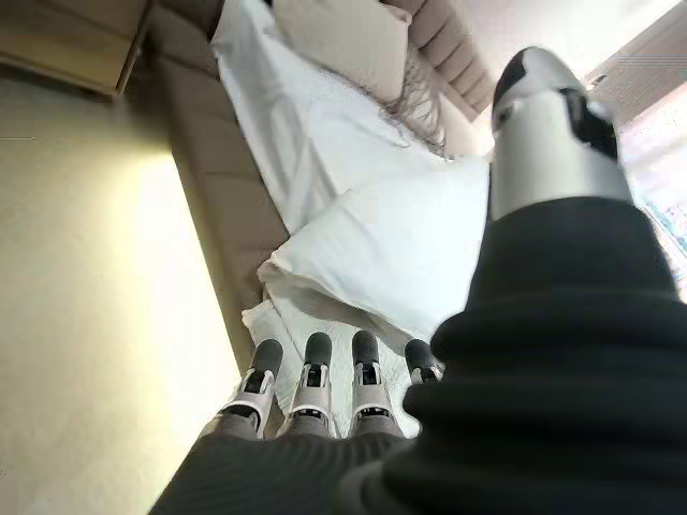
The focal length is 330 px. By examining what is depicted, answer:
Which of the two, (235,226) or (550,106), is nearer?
(550,106)

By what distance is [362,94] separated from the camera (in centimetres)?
114.2

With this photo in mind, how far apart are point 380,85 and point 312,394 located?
129.1 cm

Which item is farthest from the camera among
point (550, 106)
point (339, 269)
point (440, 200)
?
point (440, 200)

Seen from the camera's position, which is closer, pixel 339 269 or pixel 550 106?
pixel 550 106

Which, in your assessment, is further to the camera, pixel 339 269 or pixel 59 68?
pixel 59 68

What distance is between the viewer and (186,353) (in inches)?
25.76

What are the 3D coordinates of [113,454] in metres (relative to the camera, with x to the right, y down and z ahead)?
(-0.357, 0.294, 0.502)

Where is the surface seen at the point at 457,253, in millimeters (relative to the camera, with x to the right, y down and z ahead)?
(211, -18, 621)

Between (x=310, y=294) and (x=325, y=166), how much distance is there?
0.312 meters

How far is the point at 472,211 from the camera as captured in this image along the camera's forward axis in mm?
772

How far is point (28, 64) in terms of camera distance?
70.3 centimetres

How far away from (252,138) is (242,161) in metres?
0.078

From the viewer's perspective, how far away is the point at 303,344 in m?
0.524

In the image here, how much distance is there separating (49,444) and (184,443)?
187 mm

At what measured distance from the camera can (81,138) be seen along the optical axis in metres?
0.744

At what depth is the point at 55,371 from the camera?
1.672ft

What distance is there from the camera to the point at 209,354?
2.240ft

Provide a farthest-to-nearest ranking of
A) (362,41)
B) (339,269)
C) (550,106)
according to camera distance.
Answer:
(362,41)
(339,269)
(550,106)

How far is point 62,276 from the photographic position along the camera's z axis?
59.1 centimetres

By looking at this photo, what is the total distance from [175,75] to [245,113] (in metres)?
0.171

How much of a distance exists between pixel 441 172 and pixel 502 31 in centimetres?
154.9

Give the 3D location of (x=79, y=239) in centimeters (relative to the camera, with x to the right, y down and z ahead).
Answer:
(-51.9, -4.6, 63.9)
